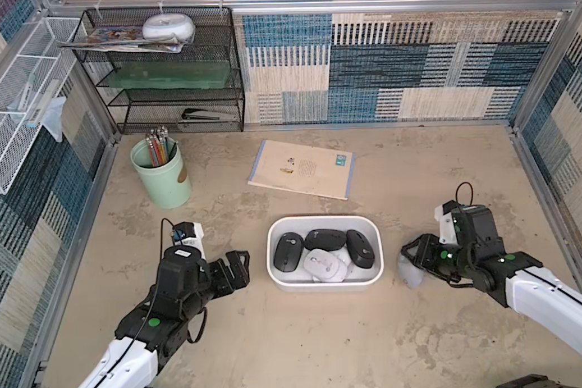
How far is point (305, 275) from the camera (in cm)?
93.0
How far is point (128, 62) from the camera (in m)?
1.090
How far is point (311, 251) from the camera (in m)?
0.945
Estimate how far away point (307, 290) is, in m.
0.908
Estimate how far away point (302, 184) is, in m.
1.097
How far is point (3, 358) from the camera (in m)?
0.812
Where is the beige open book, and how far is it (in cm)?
(279, 165), 112.9 cm
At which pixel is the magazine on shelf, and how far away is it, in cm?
(122, 39), 93.4 cm
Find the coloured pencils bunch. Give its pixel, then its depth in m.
(160, 148), 0.975 m
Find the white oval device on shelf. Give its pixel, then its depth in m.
(180, 27), 0.896 m
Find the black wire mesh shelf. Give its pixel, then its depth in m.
(197, 87), 0.949 m
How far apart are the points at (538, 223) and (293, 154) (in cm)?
63.2
